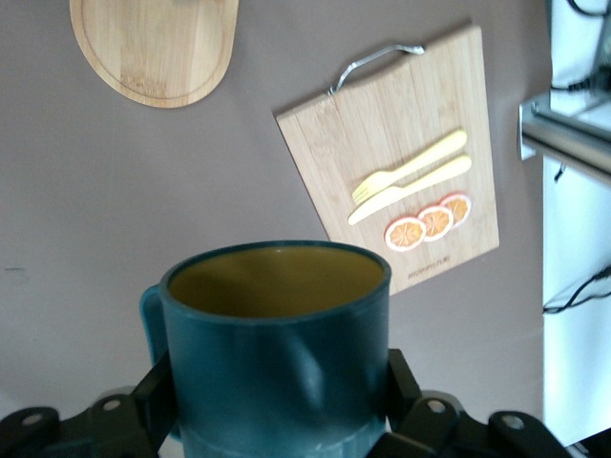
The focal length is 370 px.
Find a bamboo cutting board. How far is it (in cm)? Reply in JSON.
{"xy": [364, 129], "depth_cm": 42.3}
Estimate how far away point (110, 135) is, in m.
0.380
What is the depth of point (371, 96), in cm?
40.4
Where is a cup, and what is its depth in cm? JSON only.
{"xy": [272, 328], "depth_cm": 9.7}
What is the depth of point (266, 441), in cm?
10.5
